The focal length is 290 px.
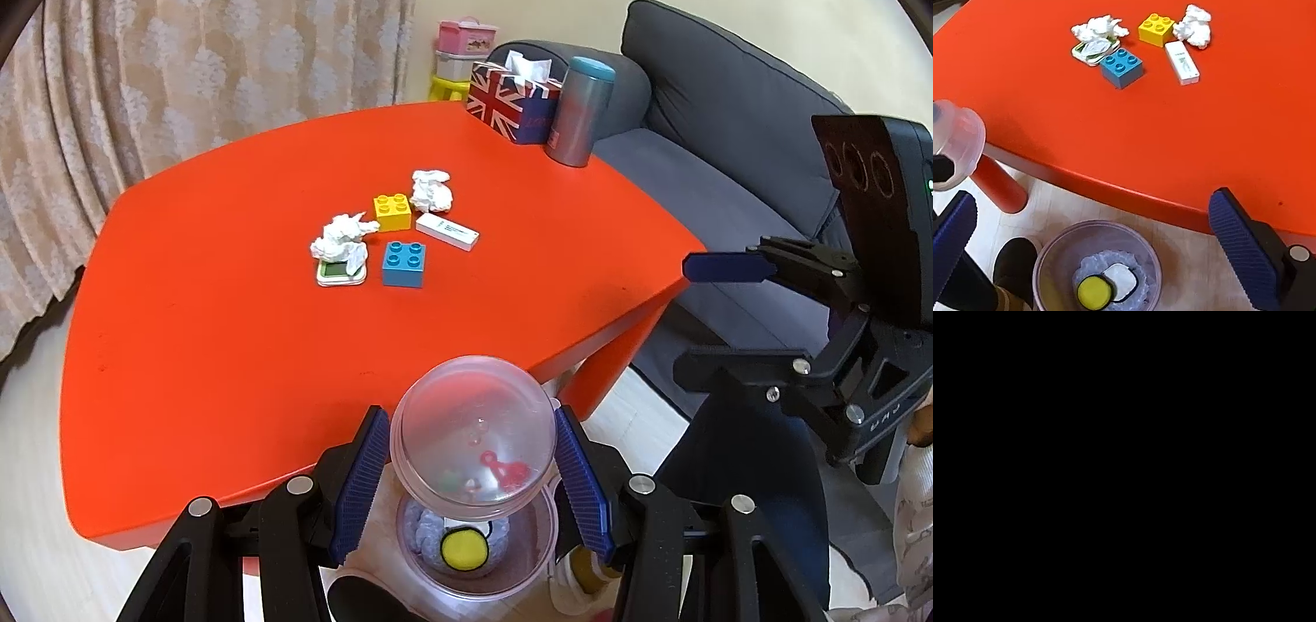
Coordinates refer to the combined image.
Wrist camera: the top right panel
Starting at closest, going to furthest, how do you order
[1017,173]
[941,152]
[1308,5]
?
[941,152], [1308,5], [1017,173]

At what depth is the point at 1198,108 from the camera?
264 millimetres

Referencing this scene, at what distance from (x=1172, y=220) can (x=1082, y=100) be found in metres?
0.142

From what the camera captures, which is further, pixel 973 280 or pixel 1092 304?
pixel 1092 304

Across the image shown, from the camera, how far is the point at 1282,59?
28.5cm

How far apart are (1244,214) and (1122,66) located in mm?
208

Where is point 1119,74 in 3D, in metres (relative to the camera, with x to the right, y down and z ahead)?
(-0.005, -0.077, 0.271)

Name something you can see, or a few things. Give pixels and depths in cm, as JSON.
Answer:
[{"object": "orange table", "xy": [1233, 128], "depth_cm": 24.9}]

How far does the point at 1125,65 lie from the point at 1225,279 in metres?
0.551

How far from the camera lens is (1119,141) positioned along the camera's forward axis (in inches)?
10.01

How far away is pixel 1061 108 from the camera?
0.279m

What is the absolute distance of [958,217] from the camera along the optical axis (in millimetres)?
91

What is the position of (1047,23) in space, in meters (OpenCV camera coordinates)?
(-0.104, -0.179, 0.359)

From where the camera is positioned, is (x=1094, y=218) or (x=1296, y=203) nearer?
(x=1296, y=203)

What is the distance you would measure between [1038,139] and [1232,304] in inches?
22.66

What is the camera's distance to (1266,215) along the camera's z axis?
0.206 meters

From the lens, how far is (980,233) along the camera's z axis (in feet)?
2.299

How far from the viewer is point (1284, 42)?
299 millimetres
